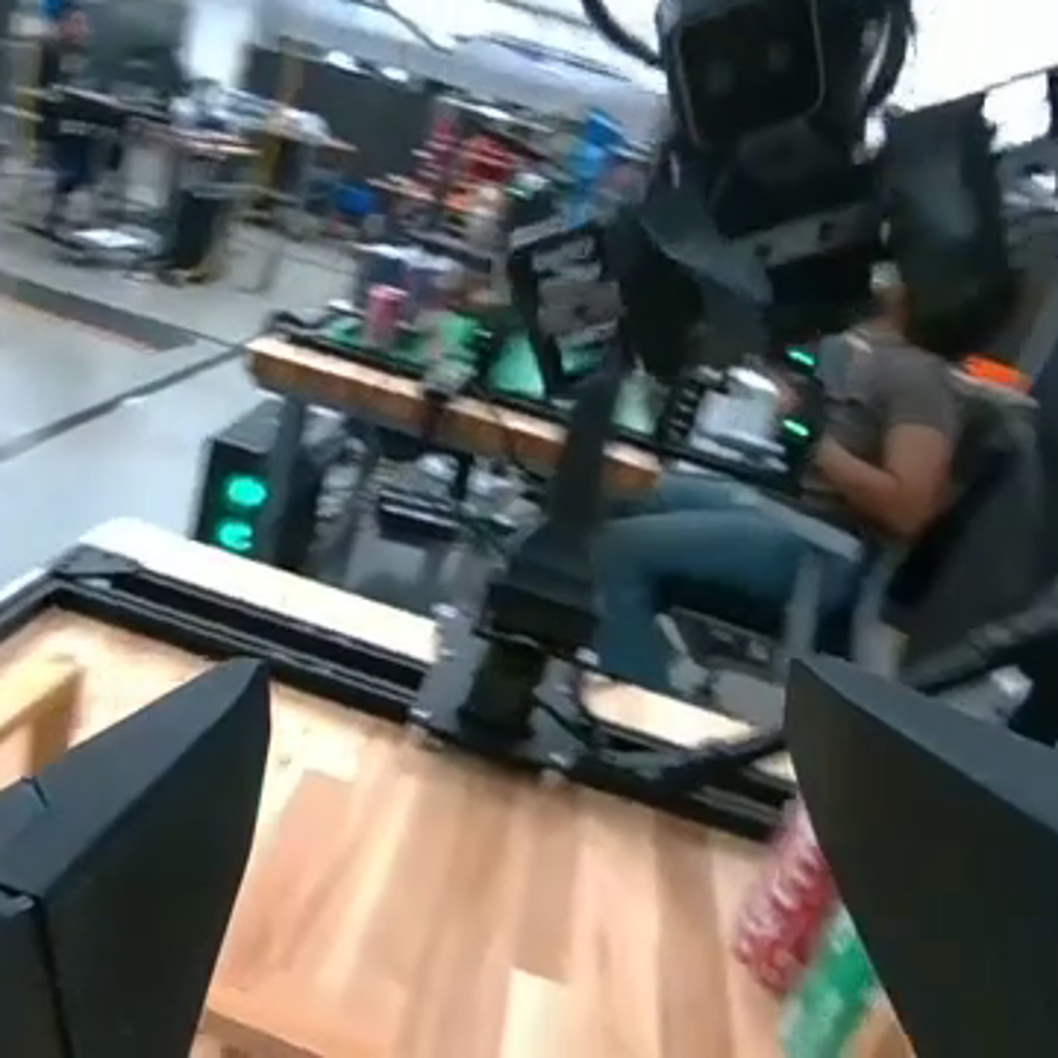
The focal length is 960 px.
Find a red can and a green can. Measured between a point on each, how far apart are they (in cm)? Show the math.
Red can: pixel (786, 912), depth ≈ 57.3 cm
Green can: pixel (839, 988), depth ≈ 51.3 cm
Gap across the image ≈ 2.0 cm
Depth gap = 57.3 - 51.3 = 6.0 cm
Straight-line distance = √(gap across the image² + depth gap²) = √(2.0² + 6.0²) = 6.3 cm
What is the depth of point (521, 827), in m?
0.664
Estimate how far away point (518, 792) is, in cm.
70.3
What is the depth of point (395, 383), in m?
1.755
